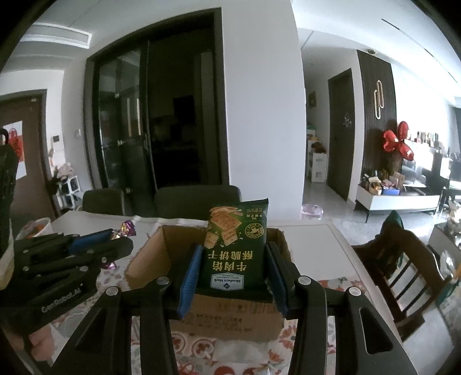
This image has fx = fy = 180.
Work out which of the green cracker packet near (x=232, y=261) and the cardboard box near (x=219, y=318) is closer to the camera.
The green cracker packet.

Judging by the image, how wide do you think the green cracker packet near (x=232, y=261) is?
Around 3.9 centimeters.

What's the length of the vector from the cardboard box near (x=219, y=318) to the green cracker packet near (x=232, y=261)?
Around 15.8 centimeters.

